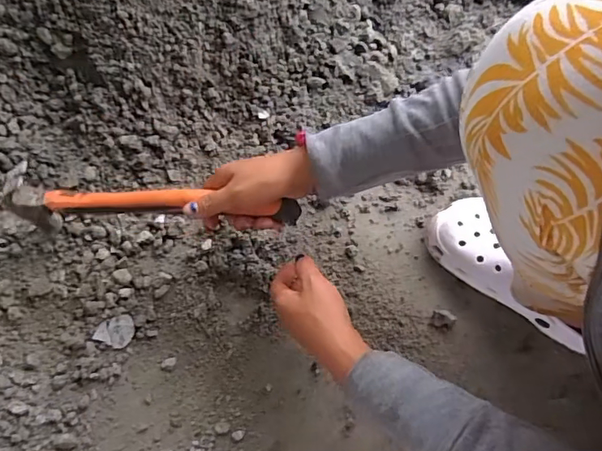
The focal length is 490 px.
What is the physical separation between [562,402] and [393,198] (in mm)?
290

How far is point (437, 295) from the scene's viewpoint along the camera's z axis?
563mm

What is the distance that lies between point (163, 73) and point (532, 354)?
53.4 centimetres

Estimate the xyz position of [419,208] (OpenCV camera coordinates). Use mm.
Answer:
(145, -20, 602)

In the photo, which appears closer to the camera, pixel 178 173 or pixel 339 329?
pixel 339 329

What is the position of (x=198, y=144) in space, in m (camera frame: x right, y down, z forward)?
(-0.129, -0.102, 0.616)

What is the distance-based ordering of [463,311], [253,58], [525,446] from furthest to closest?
[253,58] → [463,311] → [525,446]

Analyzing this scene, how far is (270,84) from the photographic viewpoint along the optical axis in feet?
2.067

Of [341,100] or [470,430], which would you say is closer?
[470,430]

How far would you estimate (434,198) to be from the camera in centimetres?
60.6

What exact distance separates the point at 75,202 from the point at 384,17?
1.545ft

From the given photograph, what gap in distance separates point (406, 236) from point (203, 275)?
0.246m

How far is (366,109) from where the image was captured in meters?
0.637

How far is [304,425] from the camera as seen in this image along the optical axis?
20.35 inches

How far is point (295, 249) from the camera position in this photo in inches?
22.88

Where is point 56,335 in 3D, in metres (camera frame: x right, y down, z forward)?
(-0.267, 0.120, 0.534)

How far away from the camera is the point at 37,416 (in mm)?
508

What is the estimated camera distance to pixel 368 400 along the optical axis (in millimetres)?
365

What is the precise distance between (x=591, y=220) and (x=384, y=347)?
0.357 m

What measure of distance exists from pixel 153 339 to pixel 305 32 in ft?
1.393

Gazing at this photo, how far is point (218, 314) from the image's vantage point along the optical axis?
0.556 metres

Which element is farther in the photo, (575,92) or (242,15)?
(242,15)

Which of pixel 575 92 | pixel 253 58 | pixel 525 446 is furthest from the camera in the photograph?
pixel 253 58
